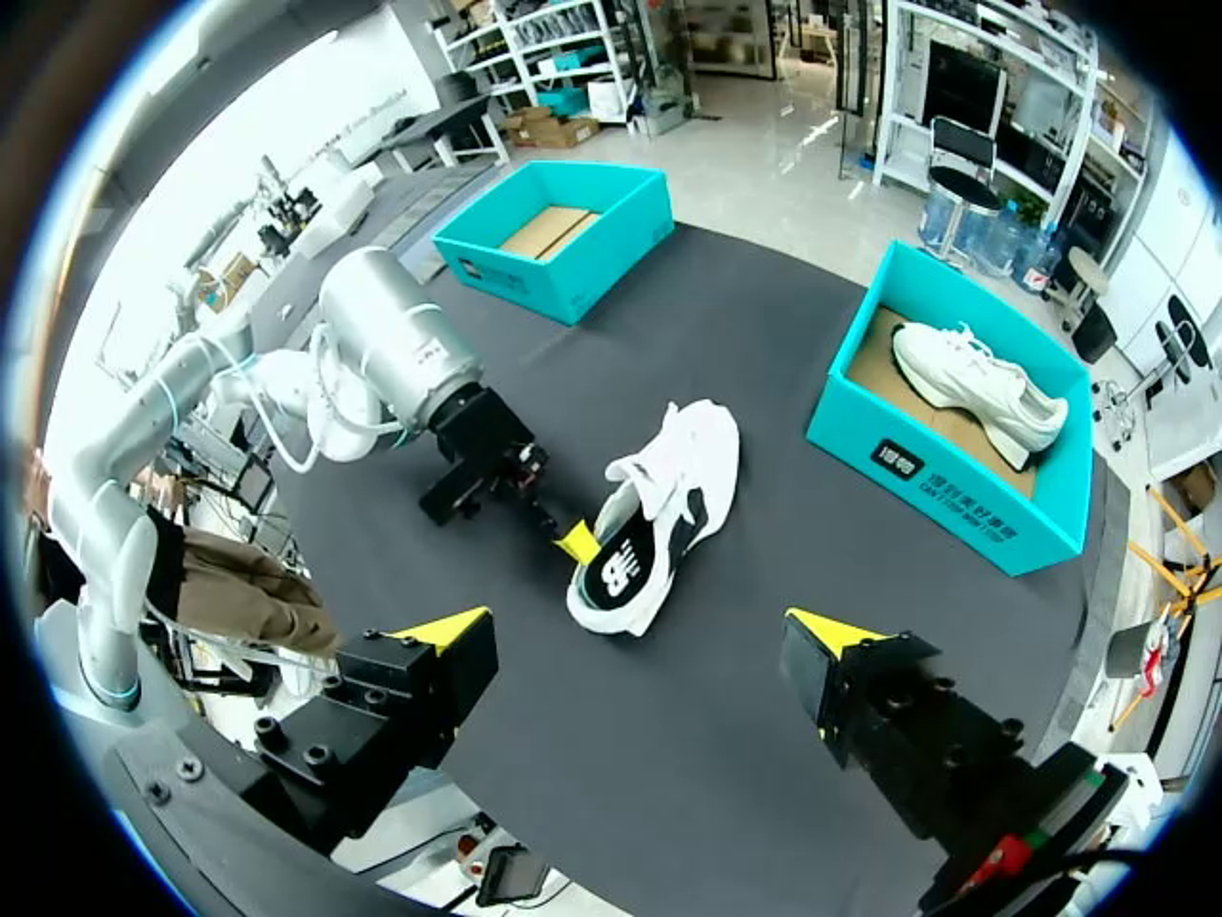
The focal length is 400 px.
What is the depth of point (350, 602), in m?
0.517
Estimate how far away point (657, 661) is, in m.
0.416
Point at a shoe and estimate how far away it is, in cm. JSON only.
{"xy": [673, 497], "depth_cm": 38.0}
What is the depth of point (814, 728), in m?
0.351
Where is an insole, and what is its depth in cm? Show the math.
Pixel: (613, 581)
Endpoints: (601, 547), (647, 578)
Size in the image = sqrt((647 - 601)**2 + (578 - 547)**2) = 55 px
Real size ~ 5.5 cm
Depth = focal length * real size / size in the image = 400 * 5.5 / 55 = 40.0 cm
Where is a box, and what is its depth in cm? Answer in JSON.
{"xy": [562, 285], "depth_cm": 54.3}
